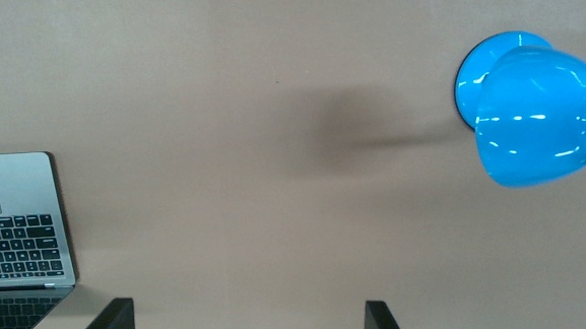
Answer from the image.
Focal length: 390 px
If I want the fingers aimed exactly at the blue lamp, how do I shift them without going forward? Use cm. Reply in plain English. It needs 20.4 cm to the right and 9.6 cm up.
